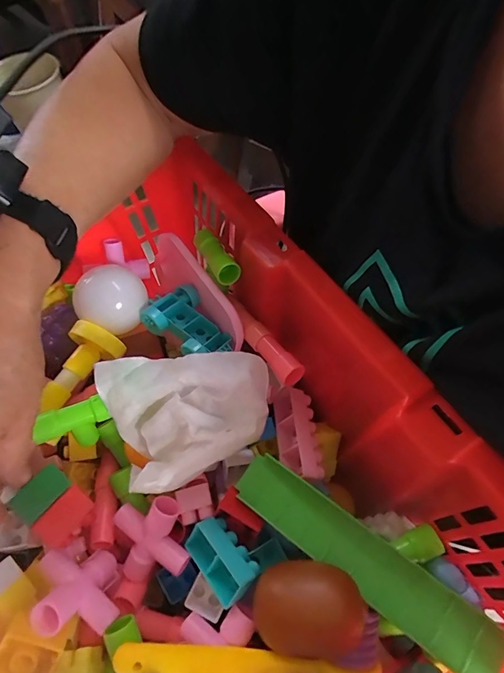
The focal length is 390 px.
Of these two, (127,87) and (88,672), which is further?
(127,87)

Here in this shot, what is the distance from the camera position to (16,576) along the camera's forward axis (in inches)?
9.55

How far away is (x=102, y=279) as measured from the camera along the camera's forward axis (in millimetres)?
315

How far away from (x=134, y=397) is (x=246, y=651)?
16.4 centimetres

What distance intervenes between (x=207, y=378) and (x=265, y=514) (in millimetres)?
100

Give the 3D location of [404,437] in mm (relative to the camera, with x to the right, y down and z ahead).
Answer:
(84, 56, 215)

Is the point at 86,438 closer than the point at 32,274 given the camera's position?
No

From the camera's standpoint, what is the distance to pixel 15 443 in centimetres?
21.7

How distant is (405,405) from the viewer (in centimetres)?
21.4

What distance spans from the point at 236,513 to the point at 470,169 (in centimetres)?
23.7

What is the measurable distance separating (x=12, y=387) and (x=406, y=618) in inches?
10.12

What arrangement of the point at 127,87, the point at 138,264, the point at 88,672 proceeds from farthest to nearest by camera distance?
the point at 138,264, the point at 127,87, the point at 88,672

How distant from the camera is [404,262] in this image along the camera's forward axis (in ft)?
0.692

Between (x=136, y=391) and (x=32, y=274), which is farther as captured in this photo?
(x=136, y=391)

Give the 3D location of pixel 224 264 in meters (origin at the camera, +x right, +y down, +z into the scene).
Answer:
(-0.020, -0.053, 0.289)

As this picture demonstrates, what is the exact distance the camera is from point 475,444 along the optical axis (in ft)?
0.661

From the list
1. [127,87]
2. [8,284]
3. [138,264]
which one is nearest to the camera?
[8,284]

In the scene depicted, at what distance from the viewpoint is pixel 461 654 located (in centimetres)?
22.0

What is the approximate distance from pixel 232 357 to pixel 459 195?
6.51 inches

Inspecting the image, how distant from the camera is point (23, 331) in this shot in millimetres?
205

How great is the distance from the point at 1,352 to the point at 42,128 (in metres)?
0.151

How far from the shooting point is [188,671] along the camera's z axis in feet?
0.703

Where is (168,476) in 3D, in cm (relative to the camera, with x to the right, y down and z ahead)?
(-5.5, 9.1, 25.5)
